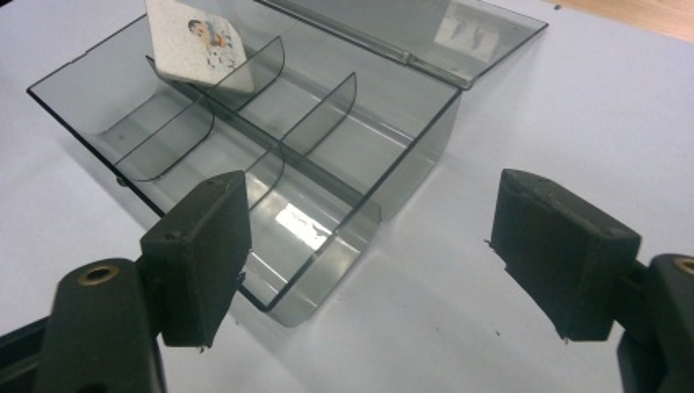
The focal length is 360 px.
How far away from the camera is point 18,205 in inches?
7.84

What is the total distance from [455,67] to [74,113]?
0.226 metres

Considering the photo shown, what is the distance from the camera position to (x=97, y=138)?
217mm

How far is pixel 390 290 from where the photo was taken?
0.158 meters

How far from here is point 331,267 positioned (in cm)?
14.2

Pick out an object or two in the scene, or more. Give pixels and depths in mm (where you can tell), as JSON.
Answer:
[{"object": "card", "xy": [205, 41], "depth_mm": 212}, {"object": "box", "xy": [328, 164]}]

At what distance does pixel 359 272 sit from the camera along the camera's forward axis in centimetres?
16.3

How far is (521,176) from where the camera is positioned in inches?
3.66

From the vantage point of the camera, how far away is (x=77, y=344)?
51mm

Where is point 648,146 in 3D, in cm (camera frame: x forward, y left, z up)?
(18.4, -15.8, 2.6)

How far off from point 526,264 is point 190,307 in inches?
3.06

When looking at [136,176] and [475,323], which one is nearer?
[475,323]

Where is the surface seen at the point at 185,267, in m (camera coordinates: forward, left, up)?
(0.067, 0.030, -0.014)

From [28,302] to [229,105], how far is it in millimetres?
140

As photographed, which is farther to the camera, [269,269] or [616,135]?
[616,135]

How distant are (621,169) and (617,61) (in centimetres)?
8.3

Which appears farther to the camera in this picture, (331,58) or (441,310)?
(331,58)

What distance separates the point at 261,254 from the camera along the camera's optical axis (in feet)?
0.558
